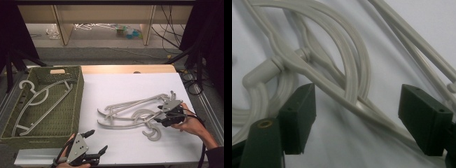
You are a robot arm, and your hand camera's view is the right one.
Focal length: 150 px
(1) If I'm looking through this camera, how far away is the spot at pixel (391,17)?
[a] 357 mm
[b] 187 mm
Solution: b
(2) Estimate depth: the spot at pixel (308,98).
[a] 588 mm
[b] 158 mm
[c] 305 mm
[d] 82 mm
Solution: d
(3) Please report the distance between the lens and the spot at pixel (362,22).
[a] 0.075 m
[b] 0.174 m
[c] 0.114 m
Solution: b
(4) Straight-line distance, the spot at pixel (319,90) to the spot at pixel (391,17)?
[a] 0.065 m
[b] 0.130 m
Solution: b
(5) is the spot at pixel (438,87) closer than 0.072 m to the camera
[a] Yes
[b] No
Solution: b
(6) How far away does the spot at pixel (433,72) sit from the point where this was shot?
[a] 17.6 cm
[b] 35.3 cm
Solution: a
